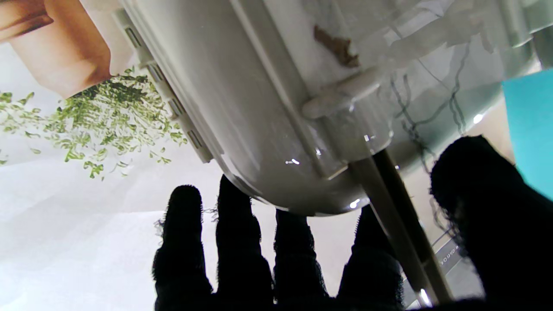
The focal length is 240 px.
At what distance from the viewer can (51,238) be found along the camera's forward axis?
256 millimetres

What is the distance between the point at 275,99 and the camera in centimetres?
6.6

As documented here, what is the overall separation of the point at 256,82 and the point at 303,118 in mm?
16

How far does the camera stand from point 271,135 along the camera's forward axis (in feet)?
0.228

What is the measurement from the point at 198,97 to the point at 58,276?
1.082ft

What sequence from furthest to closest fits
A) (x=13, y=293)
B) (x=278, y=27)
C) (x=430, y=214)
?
(x=430, y=214)
(x=13, y=293)
(x=278, y=27)

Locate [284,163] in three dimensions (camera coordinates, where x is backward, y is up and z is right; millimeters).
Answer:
(-72, -1, 3)

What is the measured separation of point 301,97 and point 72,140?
1.004ft

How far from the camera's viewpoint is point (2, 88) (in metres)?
0.241

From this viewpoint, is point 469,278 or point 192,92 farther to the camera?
point 469,278

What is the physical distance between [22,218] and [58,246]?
4.6cm

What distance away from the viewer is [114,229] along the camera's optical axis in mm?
275

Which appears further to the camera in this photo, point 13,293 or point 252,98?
point 13,293

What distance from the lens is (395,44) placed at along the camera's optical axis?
0.076 m

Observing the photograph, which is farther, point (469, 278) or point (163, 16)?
point (469, 278)

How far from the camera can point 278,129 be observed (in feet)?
0.226

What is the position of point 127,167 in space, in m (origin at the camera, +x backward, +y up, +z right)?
(-0.279, -0.010, -0.175)

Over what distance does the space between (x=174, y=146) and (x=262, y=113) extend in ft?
0.833

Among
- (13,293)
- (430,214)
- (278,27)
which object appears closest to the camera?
(278,27)

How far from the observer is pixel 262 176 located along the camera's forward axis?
74 mm

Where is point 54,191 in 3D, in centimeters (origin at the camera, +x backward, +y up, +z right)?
(-25.8, -3.6, -24.4)

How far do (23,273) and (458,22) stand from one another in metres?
0.421

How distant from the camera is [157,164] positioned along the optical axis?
0.946ft
